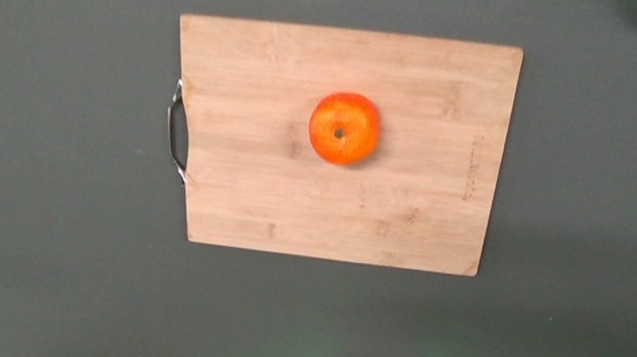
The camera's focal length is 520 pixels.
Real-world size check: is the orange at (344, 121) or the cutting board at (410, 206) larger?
The cutting board
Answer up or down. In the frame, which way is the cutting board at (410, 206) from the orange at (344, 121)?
Down
